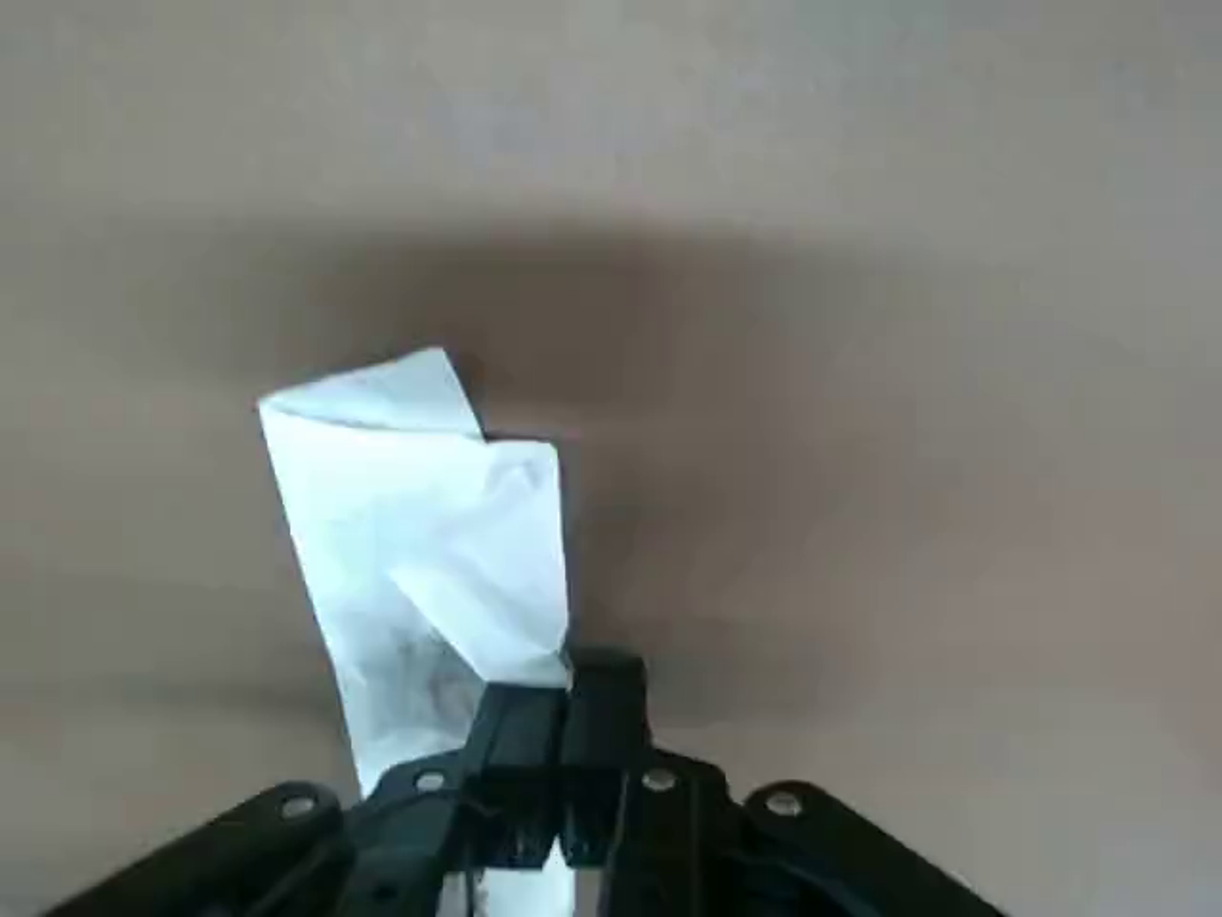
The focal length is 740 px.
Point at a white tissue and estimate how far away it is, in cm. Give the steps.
Position in the image: (422, 524)
Opposite edges: (309, 595), (560, 526)
Apparent span = √((560 − 309)² + (595 − 526)²) = 260 px
True span ≈ 5.8 cm
Depth = focal length × true span ÷ apparent span = 740 × 5.8 ÷ 260 = 16.5 cm
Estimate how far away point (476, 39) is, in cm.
12.5
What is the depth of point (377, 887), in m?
0.08
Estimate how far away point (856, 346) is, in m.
0.15
